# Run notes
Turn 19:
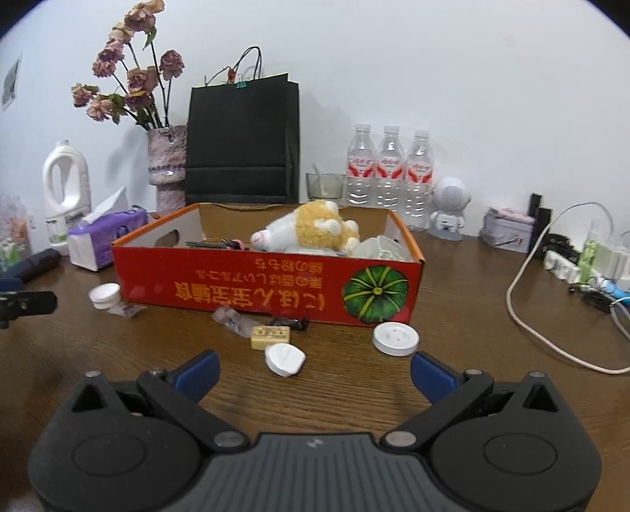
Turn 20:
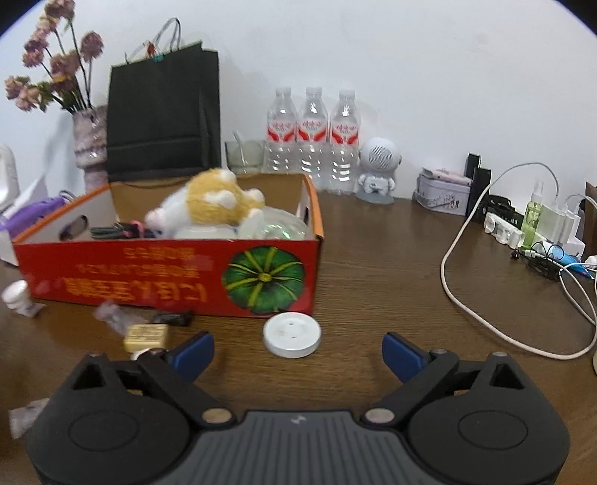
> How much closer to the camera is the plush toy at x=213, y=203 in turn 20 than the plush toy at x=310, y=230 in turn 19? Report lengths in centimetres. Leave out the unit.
7.4
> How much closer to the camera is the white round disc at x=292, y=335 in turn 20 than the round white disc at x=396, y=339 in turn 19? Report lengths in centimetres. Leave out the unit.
5.3
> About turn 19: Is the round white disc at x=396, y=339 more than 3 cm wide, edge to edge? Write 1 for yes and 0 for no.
1
